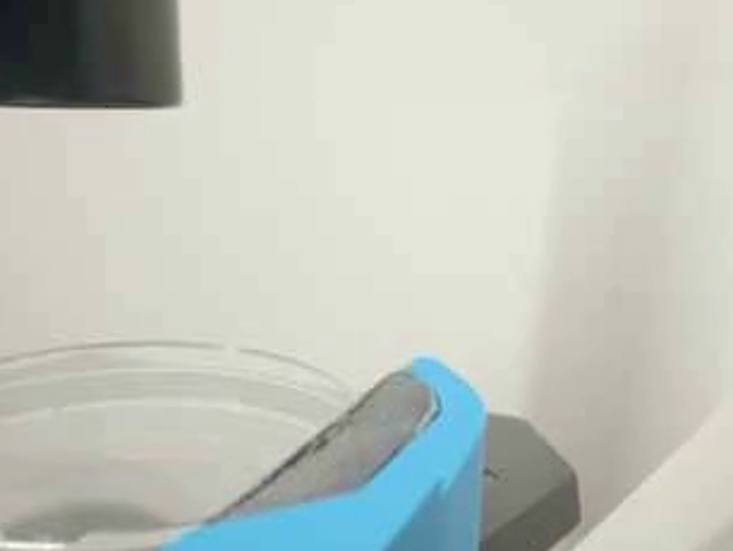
**Question:** Pixel (729, 61) is how far from pixel (715, 111) (inches)?
**Answer:** 0.6

**Question:** distance camera pixel (204, 286)
Measure in inches.
**Answer:** 19.8

**Question:** Pixel (521, 46) — depth (inches)?
**Answer:** 14.8

**Question:** I'd like the distance from the camera to pixel (334, 319). Measure in inches.
**Answer:** 17.8

**Question:** i need the depth for pixel (647, 58)
Measure in inches.
**Answer:** 13.3

